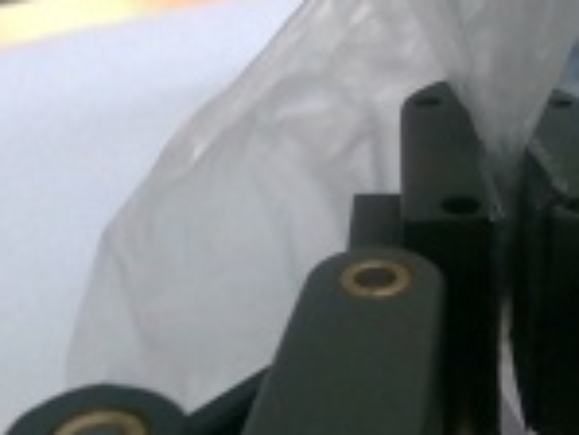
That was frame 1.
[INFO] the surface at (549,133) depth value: 100 mm.
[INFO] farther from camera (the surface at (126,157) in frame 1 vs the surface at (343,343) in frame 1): The surface at (126,157) in frame 1.
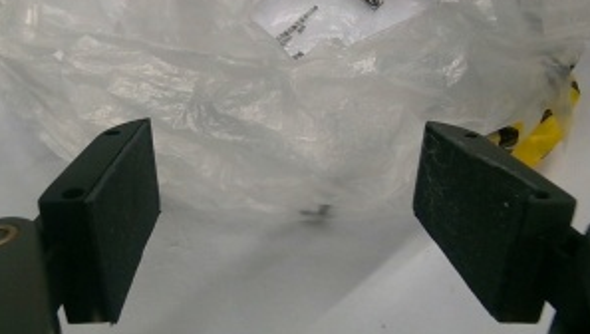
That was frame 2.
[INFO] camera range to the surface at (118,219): 81 mm.
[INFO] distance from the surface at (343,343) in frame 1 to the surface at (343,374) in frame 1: 4 mm.
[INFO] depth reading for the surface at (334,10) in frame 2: 247 mm.
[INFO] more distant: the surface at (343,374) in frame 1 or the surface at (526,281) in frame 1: The surface at (526,281) in frame 1.
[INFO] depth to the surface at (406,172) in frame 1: 94 mm.
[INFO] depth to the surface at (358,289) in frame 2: 156 mm.
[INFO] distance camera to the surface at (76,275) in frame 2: 73 mm.
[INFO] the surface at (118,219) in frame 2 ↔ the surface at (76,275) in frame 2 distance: 13 mm.
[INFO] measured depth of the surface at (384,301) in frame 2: 155 mm.
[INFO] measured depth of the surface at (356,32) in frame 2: 240 mm.
